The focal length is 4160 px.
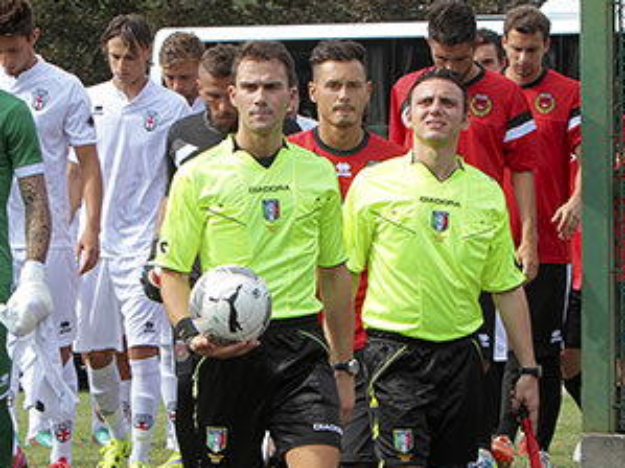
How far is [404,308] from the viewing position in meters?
15.9

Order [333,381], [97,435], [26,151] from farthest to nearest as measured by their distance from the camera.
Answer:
[97,435] > [26,151] > [333,381]

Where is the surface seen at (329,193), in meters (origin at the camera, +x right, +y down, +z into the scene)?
(0.06, -0.15, 15.07)

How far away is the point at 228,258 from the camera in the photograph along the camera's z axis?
586 inches

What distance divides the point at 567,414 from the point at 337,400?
60.4ft

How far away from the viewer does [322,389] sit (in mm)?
14712

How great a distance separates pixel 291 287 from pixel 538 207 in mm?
6743

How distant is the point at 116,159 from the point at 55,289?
1213 mm

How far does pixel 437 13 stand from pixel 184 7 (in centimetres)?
4193

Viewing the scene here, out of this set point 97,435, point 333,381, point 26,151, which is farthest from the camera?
point 97,435

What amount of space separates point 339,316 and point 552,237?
6.12m

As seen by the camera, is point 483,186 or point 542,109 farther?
point 542,109

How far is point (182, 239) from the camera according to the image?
14.9 meters

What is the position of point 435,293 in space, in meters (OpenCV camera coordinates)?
(0.47, 0.23, 15.91)

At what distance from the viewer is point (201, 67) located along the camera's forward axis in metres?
19.0

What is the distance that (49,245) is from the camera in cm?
1968

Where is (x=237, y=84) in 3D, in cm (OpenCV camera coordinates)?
(-27, -54, 1503)

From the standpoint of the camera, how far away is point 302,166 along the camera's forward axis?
49.4 ft

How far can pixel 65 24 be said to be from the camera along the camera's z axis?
2333 inches

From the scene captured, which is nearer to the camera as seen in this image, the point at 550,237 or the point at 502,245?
the point at 502,245

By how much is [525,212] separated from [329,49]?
2986 mm

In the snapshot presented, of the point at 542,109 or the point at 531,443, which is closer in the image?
the point at 531,443

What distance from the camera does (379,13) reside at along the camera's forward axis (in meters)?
63.5
